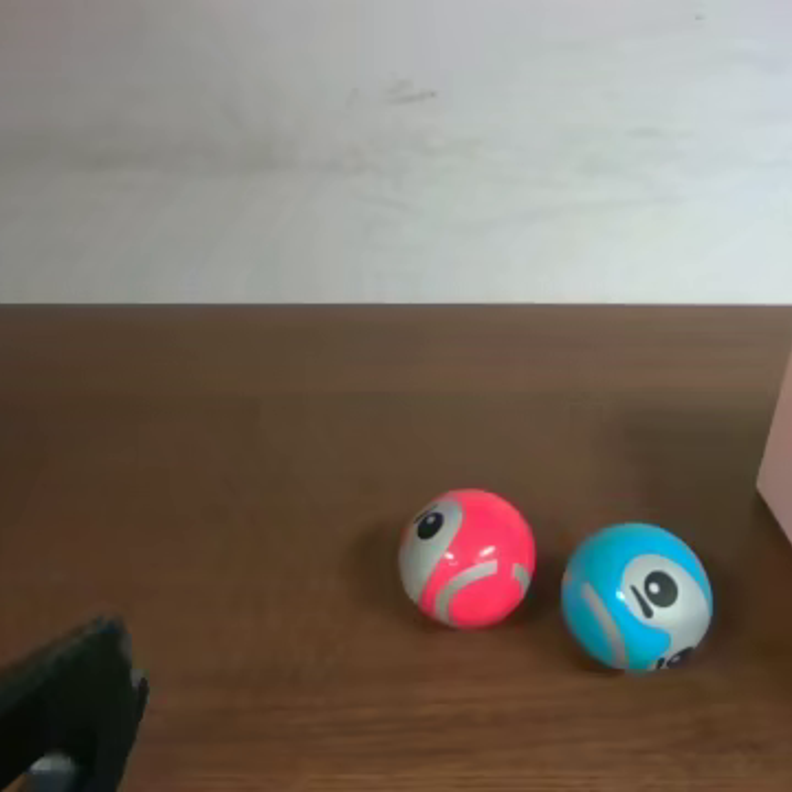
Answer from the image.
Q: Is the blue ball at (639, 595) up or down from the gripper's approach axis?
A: down
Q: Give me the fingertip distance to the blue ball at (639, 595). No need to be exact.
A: roughly 186 mm
